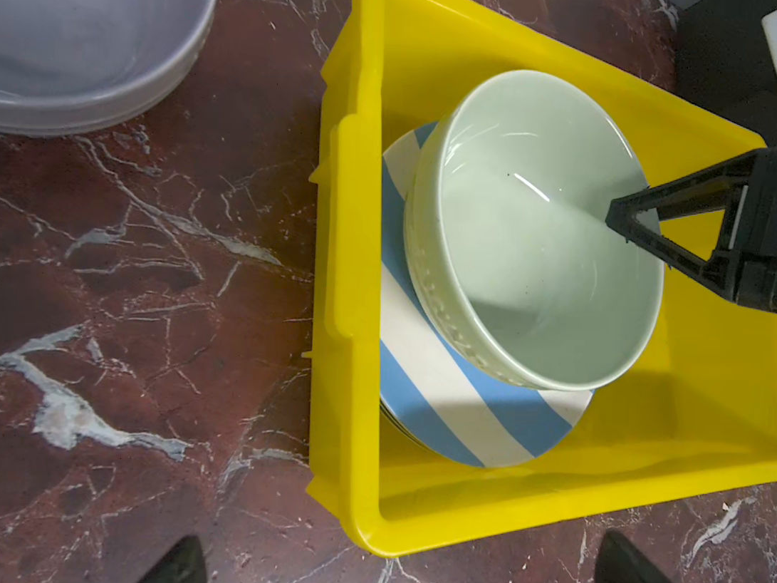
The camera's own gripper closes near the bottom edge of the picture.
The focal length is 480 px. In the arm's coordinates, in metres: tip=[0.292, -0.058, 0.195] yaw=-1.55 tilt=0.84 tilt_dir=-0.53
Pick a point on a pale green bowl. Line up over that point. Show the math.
Pale green bowl: at (536, 290)
Spot straight below the gripper: (216, 460)
Offset right in the image: about 0.176 m
Offset up in the image: about 0.091 m
Image right, in the arm's axes = (cos(yaw), sin(yaw)) = (cos(-1.55), sin(-1.55)) = (0.021, -1.000)
Image up, in the arm's axes = (-sin(yaw), cos(yaw)) = (1.000, 0.021)
Move = offset right * image right + offset up * image up = 0.176 * (0.021, -1.000) + 0.091 * (1.000, 0.021) = (0.095, -0.174) m
Goal = tip + move = (0.292, -0.058) + (0.095, -0.174) = (0.387, -0.232) m
Length of the move = sqrt(0.095^2 + (-0.174)^2) = 0.198 m
Already lined up (within 0.02 m)? 0.198 >= 0.02, so no
